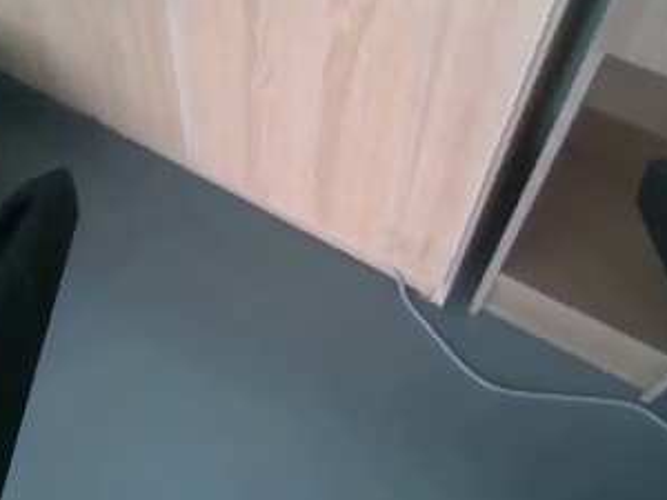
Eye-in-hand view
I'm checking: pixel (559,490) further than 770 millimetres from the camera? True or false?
true
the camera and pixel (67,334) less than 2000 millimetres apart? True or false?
true
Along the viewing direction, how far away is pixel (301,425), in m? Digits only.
1.073
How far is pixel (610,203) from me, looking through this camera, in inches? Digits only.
45.2
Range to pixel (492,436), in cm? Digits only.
109.0
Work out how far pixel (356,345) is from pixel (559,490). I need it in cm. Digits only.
34.2
